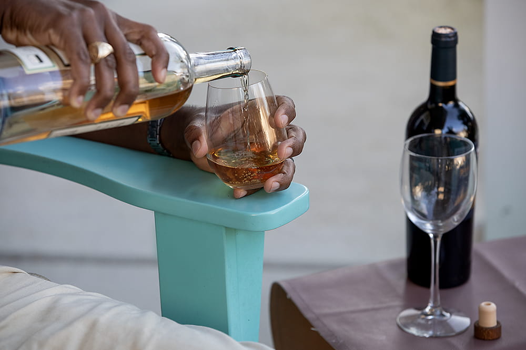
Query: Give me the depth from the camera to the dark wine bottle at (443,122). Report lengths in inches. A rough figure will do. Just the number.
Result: 43
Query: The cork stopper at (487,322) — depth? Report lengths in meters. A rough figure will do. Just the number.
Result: 1.01
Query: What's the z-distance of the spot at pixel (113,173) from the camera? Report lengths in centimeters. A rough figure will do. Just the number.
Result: 106
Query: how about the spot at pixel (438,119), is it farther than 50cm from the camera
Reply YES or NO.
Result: YES.
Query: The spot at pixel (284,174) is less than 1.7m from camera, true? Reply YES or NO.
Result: YES.
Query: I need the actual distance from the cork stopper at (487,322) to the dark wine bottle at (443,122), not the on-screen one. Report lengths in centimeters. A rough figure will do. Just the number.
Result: 23
